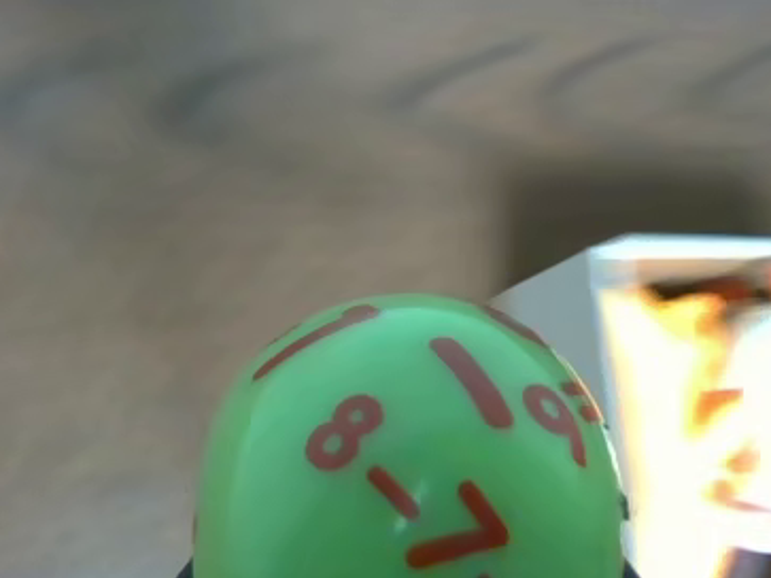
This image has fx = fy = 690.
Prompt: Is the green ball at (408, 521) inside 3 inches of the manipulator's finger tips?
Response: yes

